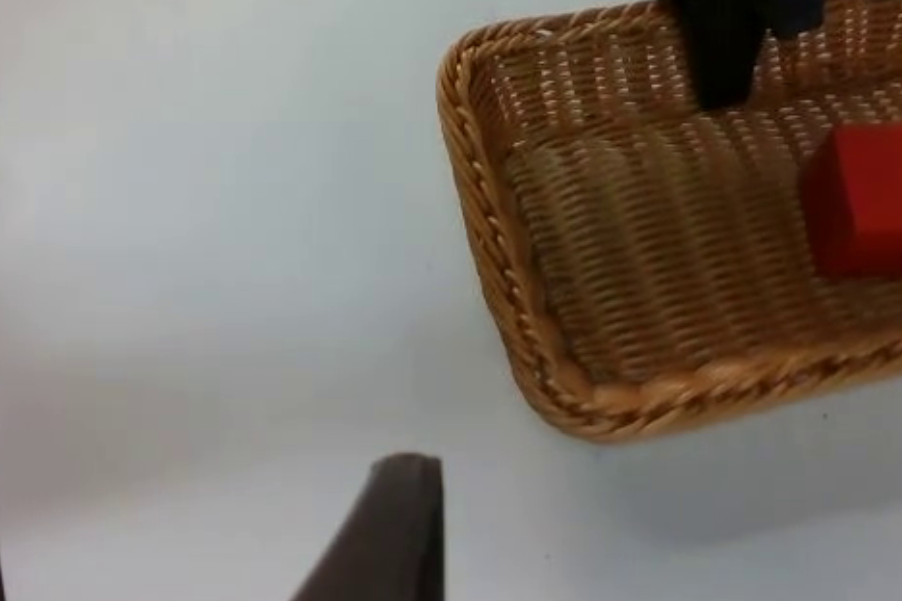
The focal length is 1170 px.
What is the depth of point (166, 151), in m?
0.540
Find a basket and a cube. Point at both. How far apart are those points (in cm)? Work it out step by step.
Basket: pixel (486, 203), depth ≈ 47.0 cm
Cube: pixel (885, 199), depth ≈ 47.8 cm
Difference in the image plane ≈ 16.1 cm
Depth difference = 47.8 − 47.0 = 0.8 cm
Total distance = √(difference in the image plane² + depth difference²) = √(16.1² + 0.8²) = 16.1 cm
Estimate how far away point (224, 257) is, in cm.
51.7
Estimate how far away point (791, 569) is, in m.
0.472
